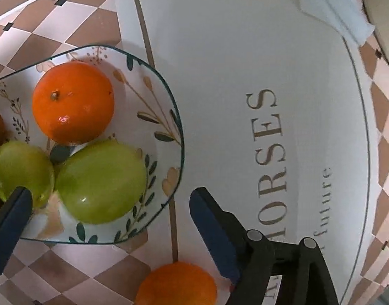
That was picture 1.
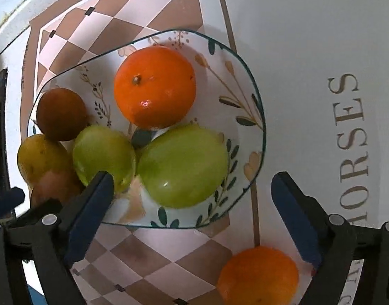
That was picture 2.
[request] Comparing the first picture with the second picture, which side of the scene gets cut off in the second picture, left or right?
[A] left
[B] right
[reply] B
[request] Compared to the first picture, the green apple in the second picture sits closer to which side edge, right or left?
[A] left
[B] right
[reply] B
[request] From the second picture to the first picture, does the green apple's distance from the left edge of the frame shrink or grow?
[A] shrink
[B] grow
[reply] A
